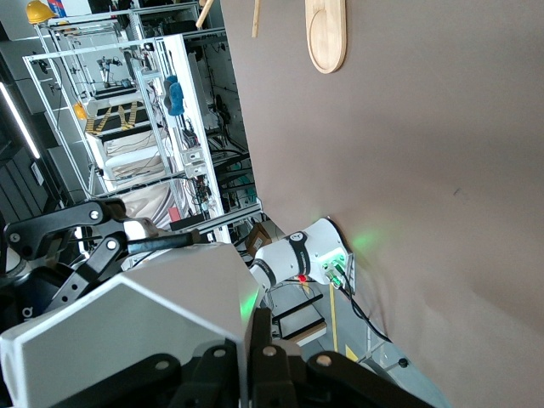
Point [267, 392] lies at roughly 8.8 centimeters from the camera.
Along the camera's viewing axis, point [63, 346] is 14.2 centimeters out.
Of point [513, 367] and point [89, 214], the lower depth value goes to point [89, 214].
